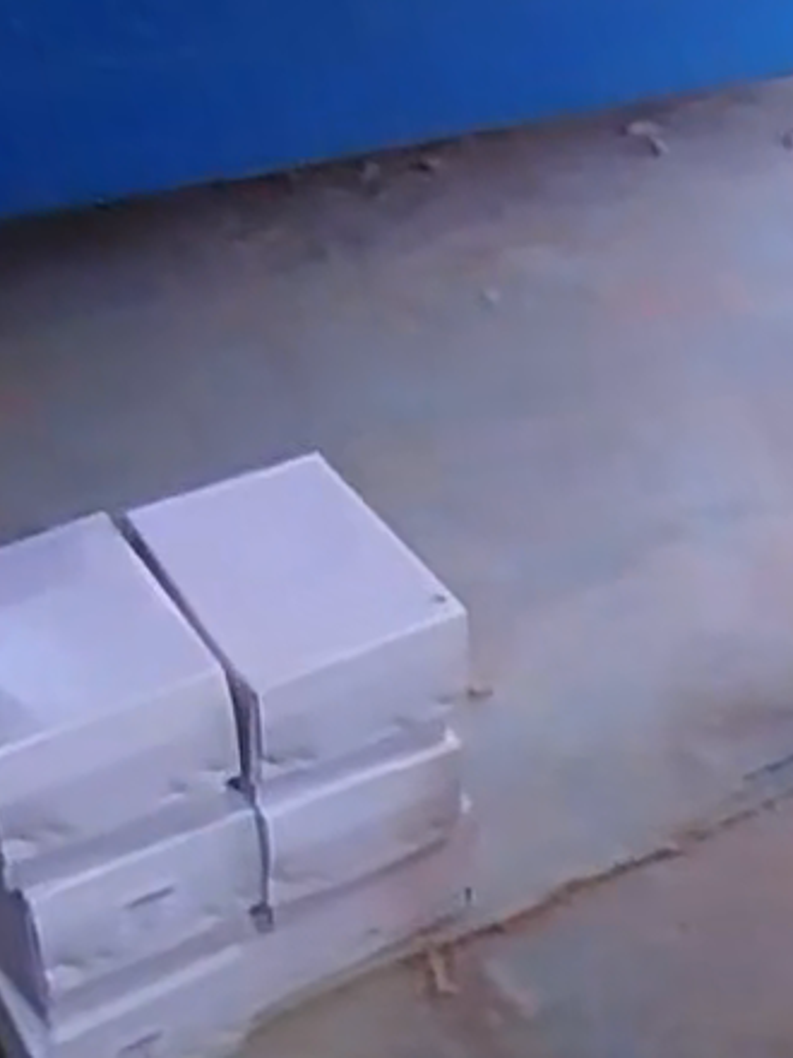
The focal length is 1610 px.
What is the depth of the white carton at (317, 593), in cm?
92.8
